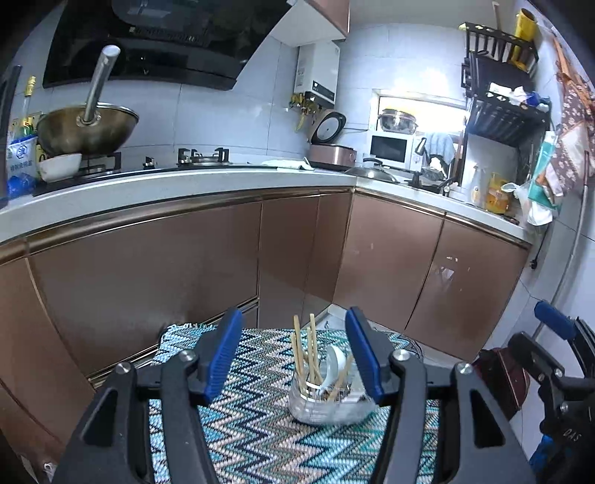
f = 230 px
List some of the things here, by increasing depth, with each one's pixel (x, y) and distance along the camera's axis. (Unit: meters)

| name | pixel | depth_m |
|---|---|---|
| clear plastic utensil holder | [311, 407] | 0.272 |
| white spoon | [335, 359] | 0.275 |
| white water heater | [316, 77] | 1.139 |
| white microwave | [395, 150] | 1.298 |

